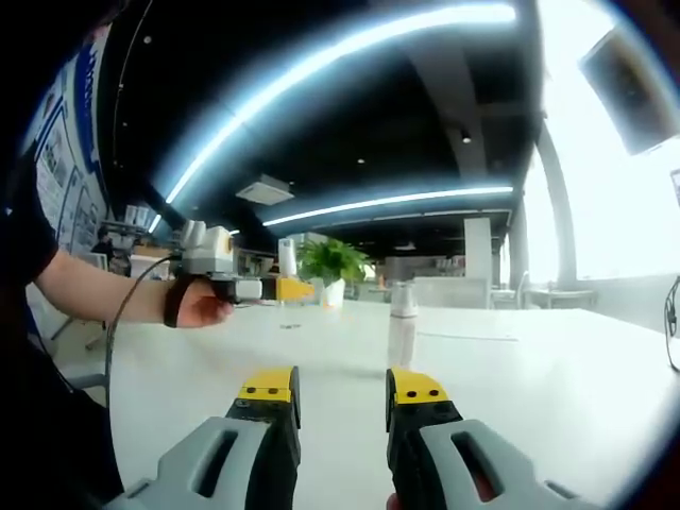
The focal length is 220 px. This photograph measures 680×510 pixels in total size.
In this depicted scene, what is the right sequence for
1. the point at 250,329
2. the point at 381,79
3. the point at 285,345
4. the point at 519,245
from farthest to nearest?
1. the point at 519,245
2. the point at 381,79
3. the point at 250,329
4. the point at 285,345

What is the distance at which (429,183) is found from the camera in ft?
11.391

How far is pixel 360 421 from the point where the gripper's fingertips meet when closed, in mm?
88

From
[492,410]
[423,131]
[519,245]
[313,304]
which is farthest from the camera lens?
[519,245]

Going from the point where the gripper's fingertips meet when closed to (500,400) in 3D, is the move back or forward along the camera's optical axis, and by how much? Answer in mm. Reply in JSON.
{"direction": "forward", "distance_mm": 33}

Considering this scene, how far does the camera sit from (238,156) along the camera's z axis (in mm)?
2908

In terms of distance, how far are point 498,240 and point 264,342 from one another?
5980 millimetres

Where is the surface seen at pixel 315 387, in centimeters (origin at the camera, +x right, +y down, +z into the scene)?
(-4.0, 14.0, 22.4)

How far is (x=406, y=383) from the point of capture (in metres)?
0.088

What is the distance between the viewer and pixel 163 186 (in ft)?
10.548

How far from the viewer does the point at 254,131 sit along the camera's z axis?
2.423m

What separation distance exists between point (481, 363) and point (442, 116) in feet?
8.778

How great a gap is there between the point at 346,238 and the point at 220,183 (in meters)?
3.325

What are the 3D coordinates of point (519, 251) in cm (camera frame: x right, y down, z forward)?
(333.6, -22.7, 355.4)

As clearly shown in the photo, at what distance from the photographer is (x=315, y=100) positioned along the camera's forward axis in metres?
2.018

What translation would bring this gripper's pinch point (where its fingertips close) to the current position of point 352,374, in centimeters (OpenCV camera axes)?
(-0.9, 8.8, 13.7)

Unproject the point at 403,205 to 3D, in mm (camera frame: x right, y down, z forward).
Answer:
(1071, -1158, 4389)

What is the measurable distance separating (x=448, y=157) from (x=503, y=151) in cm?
86.7

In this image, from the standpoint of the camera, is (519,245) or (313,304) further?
(519,245)

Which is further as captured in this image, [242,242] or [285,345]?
[242,242]

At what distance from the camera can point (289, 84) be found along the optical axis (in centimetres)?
167.1

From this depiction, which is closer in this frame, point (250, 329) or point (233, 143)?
point (250, 329)

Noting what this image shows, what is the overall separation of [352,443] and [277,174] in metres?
3.897

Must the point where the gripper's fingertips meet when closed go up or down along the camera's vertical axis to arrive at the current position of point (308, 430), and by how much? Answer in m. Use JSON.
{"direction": "down", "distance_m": 0.079}

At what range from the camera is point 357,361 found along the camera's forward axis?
0.316 meters

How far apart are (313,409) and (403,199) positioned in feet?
13.453

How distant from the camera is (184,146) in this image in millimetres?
2387
